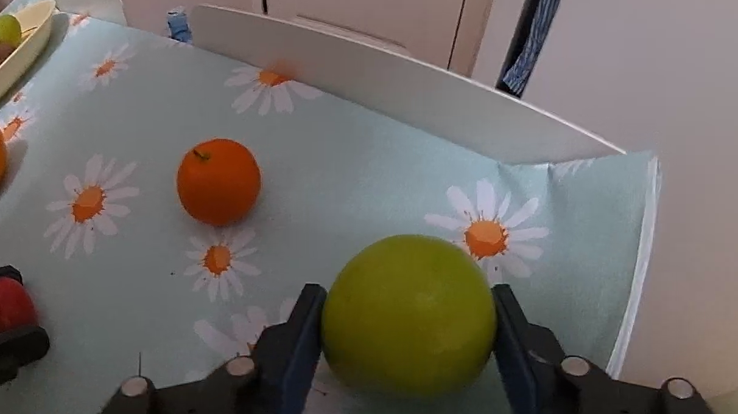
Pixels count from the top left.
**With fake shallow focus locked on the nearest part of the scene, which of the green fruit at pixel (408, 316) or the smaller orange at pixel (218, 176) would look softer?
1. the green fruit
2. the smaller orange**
2. the smaller orange

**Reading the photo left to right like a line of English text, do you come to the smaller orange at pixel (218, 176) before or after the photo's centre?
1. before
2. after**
1. before

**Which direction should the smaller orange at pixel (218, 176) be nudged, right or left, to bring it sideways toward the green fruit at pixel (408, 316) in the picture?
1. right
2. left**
1. right

